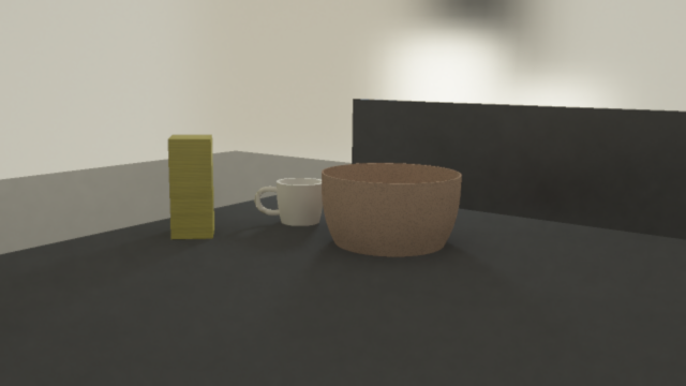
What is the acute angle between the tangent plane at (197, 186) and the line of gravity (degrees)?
about 0 deg

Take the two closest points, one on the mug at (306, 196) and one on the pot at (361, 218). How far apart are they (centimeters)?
about 5.4 cm

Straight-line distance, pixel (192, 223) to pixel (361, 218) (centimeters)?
about 29.0 cm

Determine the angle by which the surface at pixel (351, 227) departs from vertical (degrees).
about 14 deg

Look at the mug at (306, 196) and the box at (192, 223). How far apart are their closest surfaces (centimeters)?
about 7.8 cm

